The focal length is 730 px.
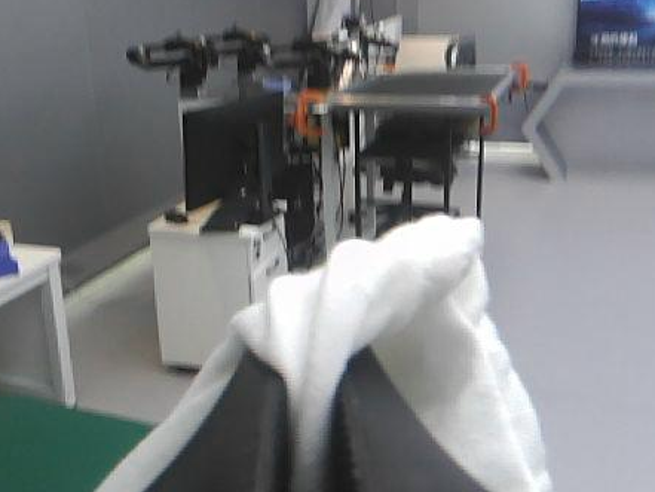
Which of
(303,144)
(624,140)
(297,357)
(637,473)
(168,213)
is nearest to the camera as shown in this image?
(297,357)

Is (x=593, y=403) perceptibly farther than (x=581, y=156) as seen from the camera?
No

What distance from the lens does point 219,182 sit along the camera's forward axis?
2.619m

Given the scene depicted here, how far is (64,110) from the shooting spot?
333.9 cm

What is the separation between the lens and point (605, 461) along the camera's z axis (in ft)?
7.401

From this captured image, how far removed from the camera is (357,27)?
11.911 feet

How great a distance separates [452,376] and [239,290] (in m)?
2.528

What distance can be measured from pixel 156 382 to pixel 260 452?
9.119 feet

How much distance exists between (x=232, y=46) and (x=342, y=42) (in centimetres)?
59.7

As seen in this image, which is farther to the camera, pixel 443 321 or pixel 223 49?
pixel 223 49

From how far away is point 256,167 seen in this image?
2.751 meters

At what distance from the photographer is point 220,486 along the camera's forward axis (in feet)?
0.256

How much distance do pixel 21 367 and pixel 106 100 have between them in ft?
4.983

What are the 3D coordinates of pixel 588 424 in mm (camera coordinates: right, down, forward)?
(833, 566, 2453)

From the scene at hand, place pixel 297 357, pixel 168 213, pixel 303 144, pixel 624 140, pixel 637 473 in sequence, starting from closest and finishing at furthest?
pixel 297 357 < pixel 637 473 < pixel 168 213 < pixel 303 144 < pixel 624 140

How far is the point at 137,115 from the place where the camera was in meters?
3.896

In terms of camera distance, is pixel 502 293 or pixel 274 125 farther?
pixel 502 293

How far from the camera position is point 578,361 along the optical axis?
2.849 metres

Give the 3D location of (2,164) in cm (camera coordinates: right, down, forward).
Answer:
(-135.0, -33.9, 299.0)

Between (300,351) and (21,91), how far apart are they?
10.816 feet

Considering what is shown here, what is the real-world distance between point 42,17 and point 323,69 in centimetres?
127.4

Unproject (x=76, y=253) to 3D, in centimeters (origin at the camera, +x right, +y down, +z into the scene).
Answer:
(-122.0, 3.6, 353.5)

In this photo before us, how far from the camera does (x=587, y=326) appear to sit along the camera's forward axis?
3.116 m
